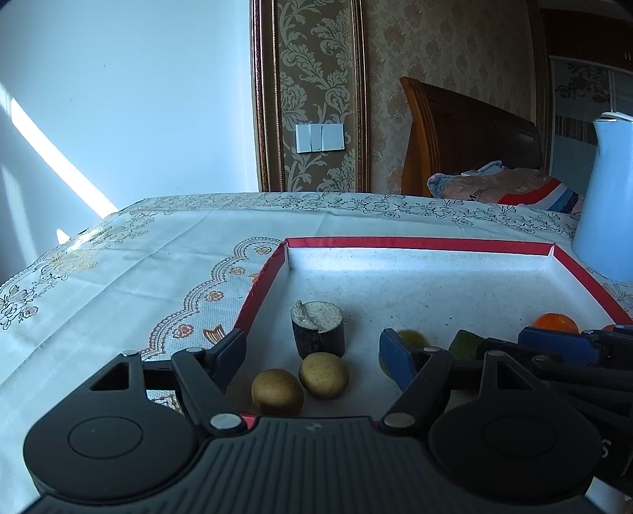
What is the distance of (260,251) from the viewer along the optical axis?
0.355 meters

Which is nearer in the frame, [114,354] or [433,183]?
[114,354]

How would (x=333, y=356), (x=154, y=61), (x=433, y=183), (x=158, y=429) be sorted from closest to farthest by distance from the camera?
(x=158, y=429) → (x=333, y=356) → (x=154, y=61) → (x=433, y=183)

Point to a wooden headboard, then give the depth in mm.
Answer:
[467,131], 1186 mm

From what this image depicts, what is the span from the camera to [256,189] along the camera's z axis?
84.2cm

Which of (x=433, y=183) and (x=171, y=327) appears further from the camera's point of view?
(x=433, y=183)

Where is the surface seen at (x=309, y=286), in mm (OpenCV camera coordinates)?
(-3, 22, 274)

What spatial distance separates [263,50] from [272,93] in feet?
0.454

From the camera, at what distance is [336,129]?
893mm

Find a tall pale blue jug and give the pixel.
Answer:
[609,206]

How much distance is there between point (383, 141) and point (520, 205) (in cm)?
58.6

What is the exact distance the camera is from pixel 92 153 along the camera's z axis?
1.990 ft

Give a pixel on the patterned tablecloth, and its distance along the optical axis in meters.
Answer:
(158, 257), 0.345 meters

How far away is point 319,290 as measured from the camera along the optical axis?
26.8 cm

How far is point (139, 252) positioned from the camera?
36.2 centimetres

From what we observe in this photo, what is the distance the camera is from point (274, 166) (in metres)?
0.834

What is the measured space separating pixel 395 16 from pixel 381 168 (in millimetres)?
694

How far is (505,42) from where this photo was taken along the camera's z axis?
4.356 feet

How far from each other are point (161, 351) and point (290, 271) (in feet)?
0.484

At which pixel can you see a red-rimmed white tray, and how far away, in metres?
(415,242), 0.281 metres

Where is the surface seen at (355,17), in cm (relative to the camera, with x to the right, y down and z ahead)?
(14.9, -85.3, 75.7)
